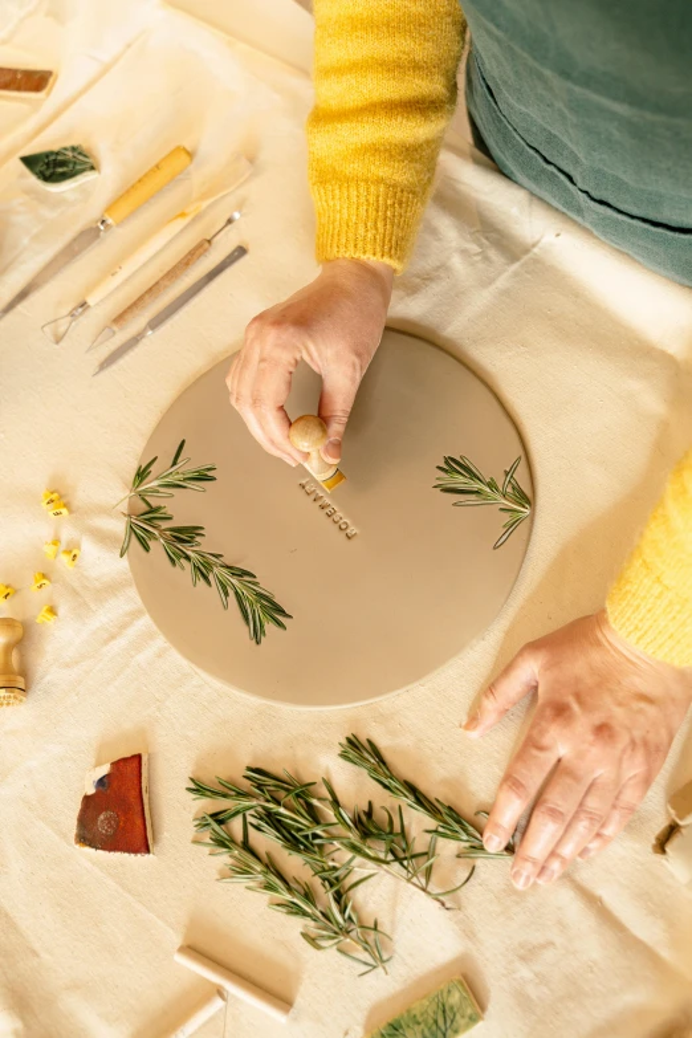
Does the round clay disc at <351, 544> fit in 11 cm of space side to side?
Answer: No.
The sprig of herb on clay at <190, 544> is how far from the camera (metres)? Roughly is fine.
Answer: 0.88
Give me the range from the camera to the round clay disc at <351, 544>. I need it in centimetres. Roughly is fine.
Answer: 85
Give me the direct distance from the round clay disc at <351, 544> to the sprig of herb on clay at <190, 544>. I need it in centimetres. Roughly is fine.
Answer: 11
